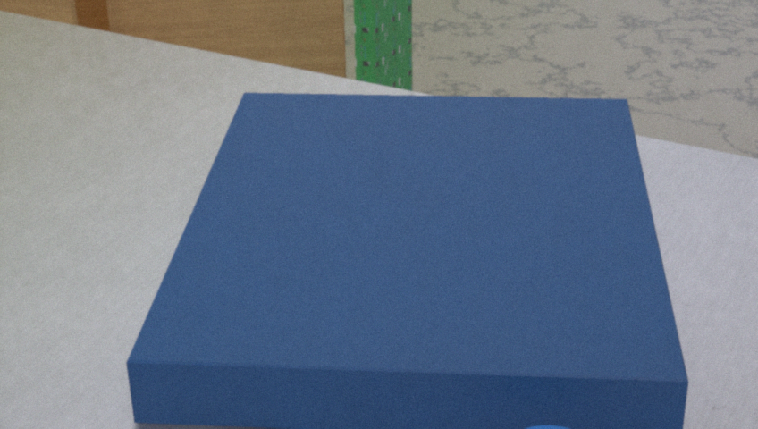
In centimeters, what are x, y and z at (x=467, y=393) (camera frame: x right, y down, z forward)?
(3.2, 6.4, 46.3)

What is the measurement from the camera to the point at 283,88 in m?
0.76

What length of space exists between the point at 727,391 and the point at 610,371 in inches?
2.49

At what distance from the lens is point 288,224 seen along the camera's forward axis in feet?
1.82

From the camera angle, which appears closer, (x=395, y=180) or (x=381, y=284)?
(x=381, y=284)

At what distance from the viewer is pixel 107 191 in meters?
0.65

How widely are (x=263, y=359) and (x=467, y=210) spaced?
0.449 feet

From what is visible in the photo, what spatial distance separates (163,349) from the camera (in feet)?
1.55

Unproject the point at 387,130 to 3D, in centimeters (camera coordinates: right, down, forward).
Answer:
(0.4, -4.2, 63.8)

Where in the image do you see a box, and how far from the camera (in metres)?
(416, 273), 0.518 metres

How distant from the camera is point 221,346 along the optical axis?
47.5 cm

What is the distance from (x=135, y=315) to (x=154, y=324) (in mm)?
62

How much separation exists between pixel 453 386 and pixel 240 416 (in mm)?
80

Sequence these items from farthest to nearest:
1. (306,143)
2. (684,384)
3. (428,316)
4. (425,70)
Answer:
(425,70) > (306,143) > (428,316) > (684,384)

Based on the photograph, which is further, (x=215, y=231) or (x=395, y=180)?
(x=395, y=180)

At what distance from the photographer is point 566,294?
0.50 metres

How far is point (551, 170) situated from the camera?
0.60 meters

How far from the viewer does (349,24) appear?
3266 millimetres
